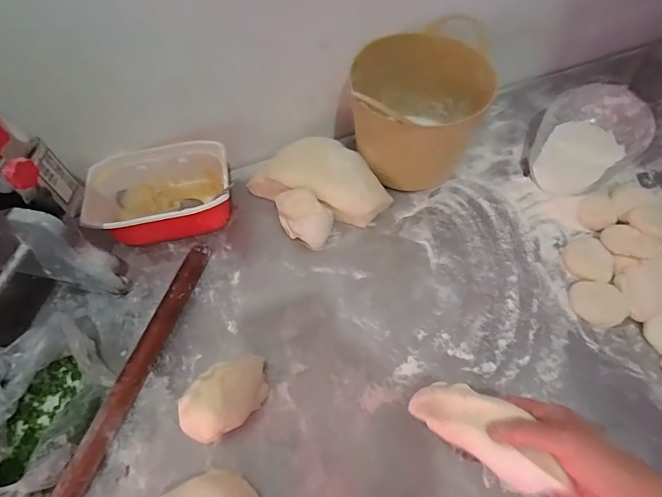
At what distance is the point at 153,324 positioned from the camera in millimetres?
533

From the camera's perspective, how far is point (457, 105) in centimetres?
65.9

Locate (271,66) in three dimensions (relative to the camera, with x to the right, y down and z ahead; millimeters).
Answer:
(-103, -315, 711)

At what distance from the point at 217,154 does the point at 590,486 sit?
1.904ft

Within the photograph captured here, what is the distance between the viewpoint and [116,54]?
63.8 cm

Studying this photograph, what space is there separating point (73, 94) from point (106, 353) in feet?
1.270

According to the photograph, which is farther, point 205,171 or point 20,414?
point 205,171

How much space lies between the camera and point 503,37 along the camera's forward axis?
30.71 inches

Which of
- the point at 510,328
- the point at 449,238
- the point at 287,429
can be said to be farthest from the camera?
the point at 449,238

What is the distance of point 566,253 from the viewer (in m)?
0.589

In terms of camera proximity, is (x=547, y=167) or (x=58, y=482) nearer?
(x=58, y=482)

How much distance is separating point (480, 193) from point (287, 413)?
0.435 meters

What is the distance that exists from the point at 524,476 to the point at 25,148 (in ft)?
1.741

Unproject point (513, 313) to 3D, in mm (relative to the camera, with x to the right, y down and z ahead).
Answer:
(240, 86, 542)

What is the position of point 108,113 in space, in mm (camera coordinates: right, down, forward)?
(-354, -215, 651)

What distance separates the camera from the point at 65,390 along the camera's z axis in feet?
1.694

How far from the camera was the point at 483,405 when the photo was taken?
1.163ft

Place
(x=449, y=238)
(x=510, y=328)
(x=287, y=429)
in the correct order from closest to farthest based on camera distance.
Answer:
(x=287, y=429)
(x=510, y=328)
(x=449, y=238)

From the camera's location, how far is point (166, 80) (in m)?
0.685

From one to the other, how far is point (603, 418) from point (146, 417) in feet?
1.760

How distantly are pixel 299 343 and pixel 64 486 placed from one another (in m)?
0.292

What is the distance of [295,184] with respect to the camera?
60.3cm
